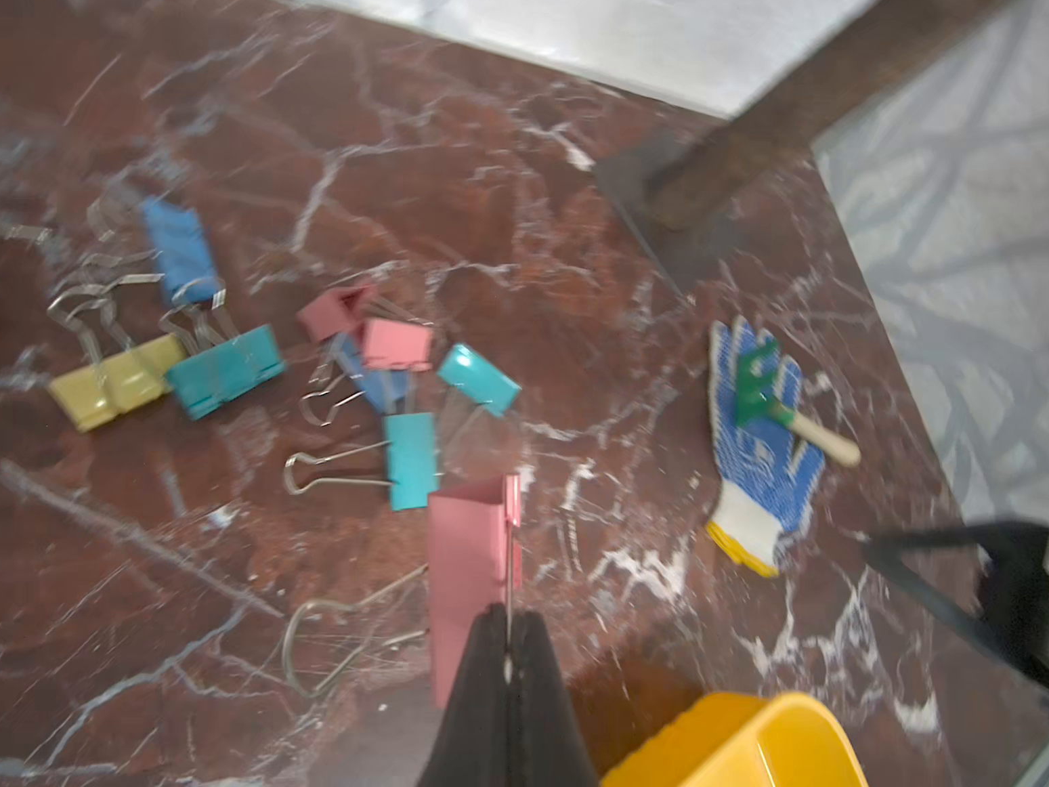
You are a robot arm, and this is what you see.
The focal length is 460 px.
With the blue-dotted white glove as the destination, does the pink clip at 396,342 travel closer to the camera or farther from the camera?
farther
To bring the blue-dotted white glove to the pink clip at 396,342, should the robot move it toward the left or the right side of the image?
left
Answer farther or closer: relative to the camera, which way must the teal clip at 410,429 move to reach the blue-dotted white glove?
farther
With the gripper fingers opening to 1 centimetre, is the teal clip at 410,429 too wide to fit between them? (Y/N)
Y
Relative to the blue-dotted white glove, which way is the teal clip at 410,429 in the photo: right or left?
left
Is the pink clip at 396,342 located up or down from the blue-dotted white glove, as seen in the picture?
up
